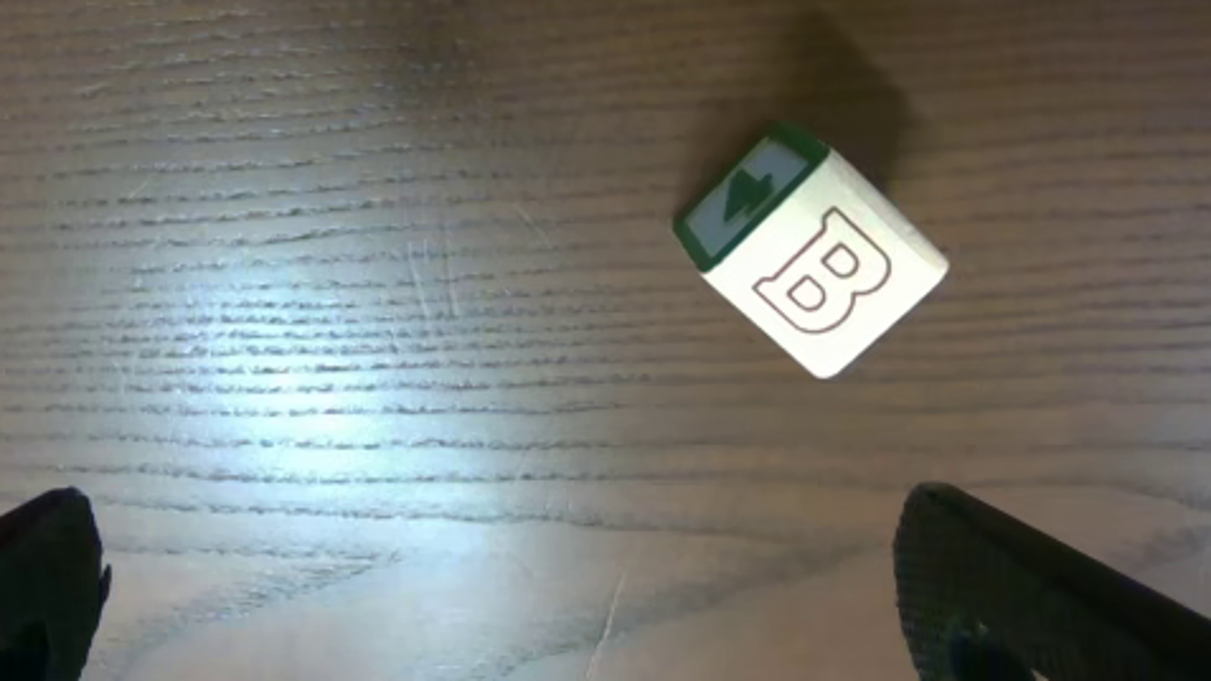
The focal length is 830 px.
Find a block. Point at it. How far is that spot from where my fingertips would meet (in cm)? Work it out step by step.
Where the fingertips would meet: at (483, 550), depth: about 9.5 cm
Block: at (811, 252), depth: about 13.6 cm
Ahead = object depth - fingertip depth = 13.6 - 9.5 = 4.1 cm
Right of the fingertips: about 5.4 cm
Down from the fingertips: about -3.4 cm
Distance = sqrt(ahead^2 + right^2 + down^2) = sqrt(4.1^2 + 5.4^2 + (-3.4)^2) = 7.6 cm
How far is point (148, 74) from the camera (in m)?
0.158
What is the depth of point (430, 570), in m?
0.194
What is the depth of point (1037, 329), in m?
0.173
